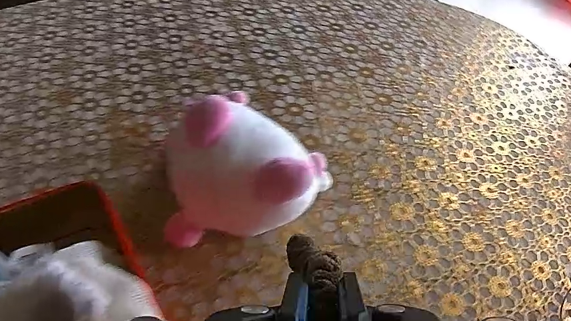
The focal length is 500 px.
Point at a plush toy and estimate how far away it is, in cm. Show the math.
Location: (242, 177)
Edge pixels: (228, 95), (253, 235)
Apparent size = sqrt((253 - 228)^2 + (235 - 95)^2) = 142 px
Physical size ≈ 9.9 cm
Distance from the camera = focal length * physical size / apparent size = 500 * 9.9 / 142 = 34.9 cm
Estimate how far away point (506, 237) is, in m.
0.426
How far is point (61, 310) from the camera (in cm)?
21.8
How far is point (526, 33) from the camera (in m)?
1.903
